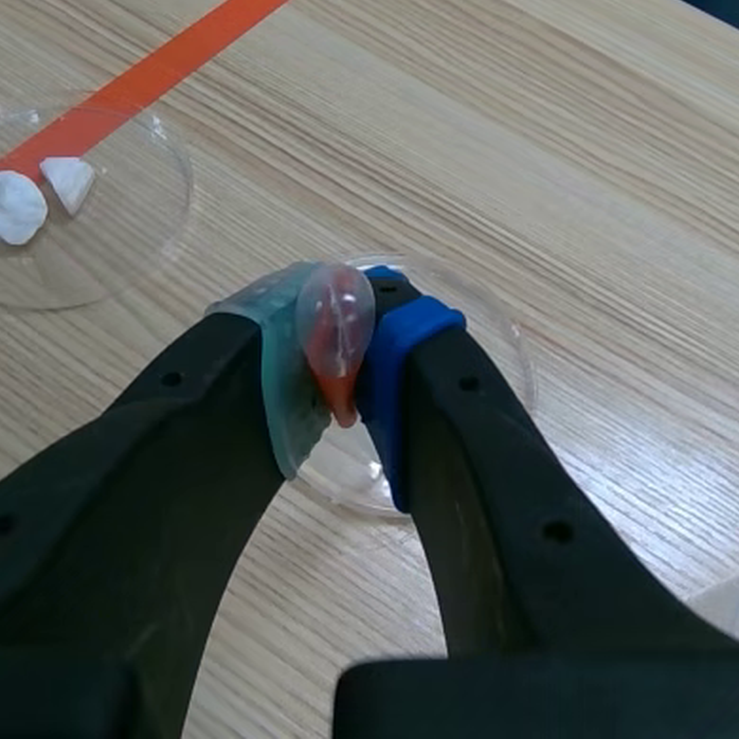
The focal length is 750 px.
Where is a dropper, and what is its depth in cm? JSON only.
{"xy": [336, 319], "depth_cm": 10.7}
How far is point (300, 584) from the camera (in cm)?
21.2
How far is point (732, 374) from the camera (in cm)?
27.7
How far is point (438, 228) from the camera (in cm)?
28.9
